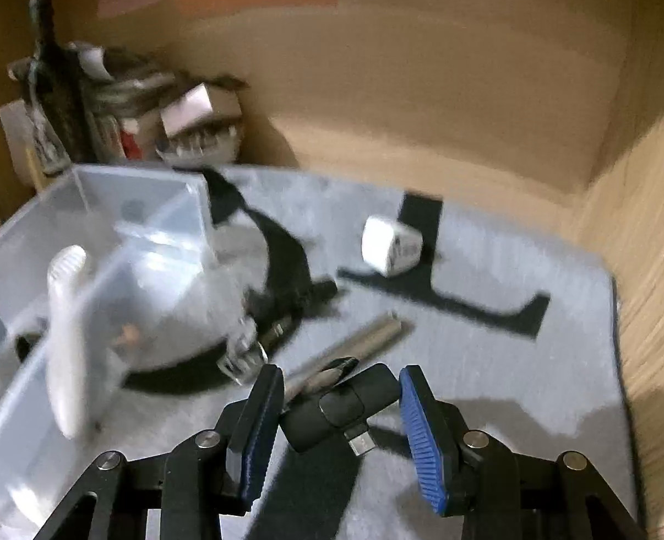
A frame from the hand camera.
Guess how far the spot at (244, 338) is from the lens. [inches]
8.1 inches

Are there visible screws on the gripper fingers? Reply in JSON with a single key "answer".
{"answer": "yes"}

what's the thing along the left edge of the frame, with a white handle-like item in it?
a clear plastic bin

Between the spot at (376, 499) and the point at pixel (339, 407), what's the distance, in inches?
3.0 inches

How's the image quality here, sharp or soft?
It's a bit soft and smeared, with little fine detail.

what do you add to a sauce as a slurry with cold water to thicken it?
cornstarch

